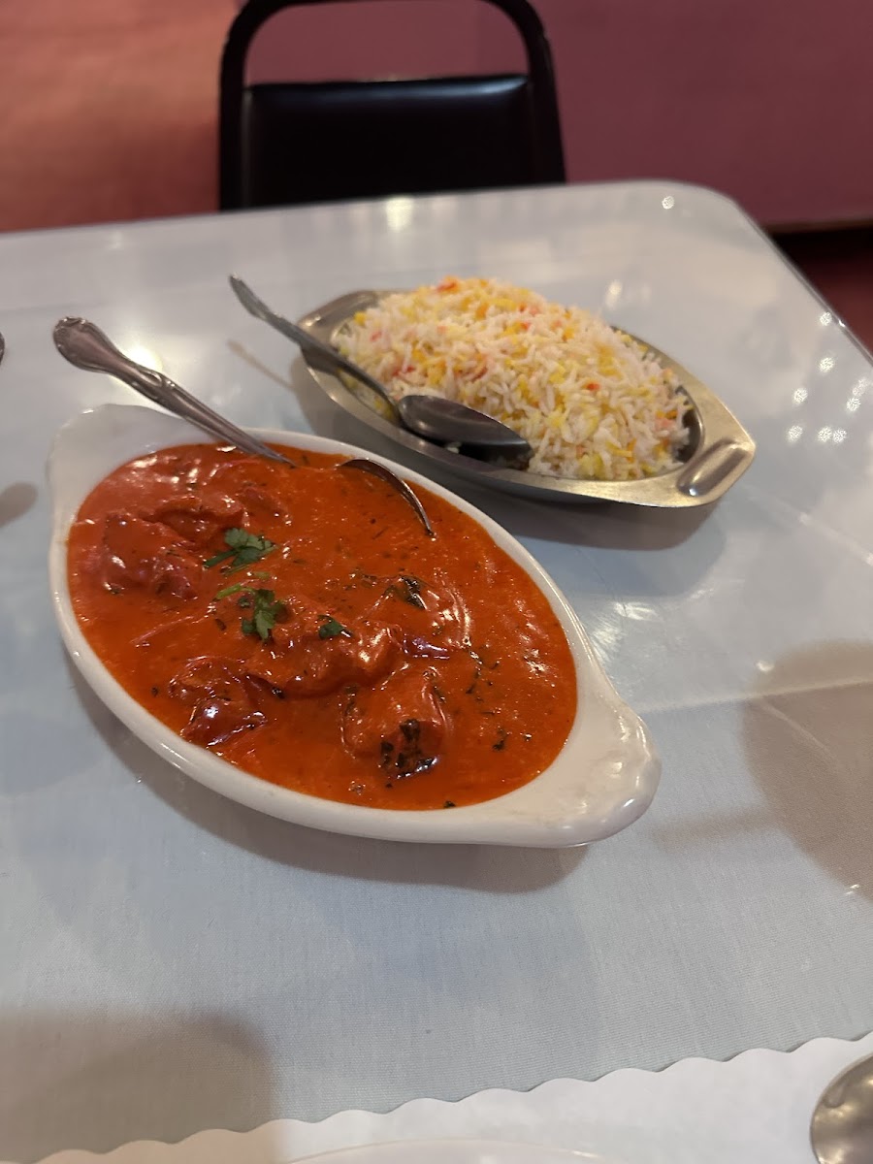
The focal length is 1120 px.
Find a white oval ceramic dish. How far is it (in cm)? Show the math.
Pixel: (514, 819)
Edge pixels: (53, 506), (627, 823)
Size in pixels = sqrt((627 - 53)^2 + (823 - 506)^2) = 656 px
Actual size ≈ 21.0 cm
Distance = focal length * actual size / size in pixels = 1120 * 21.0 / 656 = 35.9 cm
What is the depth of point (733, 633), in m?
0.46
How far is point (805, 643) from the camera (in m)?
0.45
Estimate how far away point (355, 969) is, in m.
0.36
